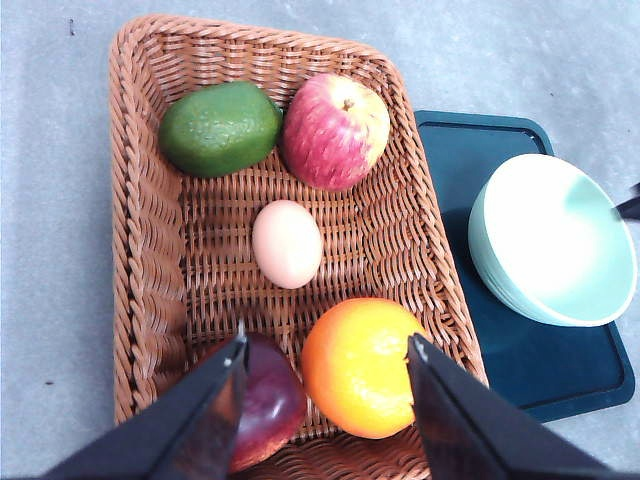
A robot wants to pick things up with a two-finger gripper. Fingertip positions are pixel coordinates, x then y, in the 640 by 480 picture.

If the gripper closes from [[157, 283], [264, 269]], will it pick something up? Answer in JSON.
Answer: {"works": false, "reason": "finger_hits_object"}

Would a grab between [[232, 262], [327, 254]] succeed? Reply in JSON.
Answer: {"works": true}

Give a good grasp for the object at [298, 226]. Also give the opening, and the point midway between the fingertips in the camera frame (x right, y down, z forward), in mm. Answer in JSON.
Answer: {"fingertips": [[232, 257], [325, 249]], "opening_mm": 65, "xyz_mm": [-35, 9, 304]}

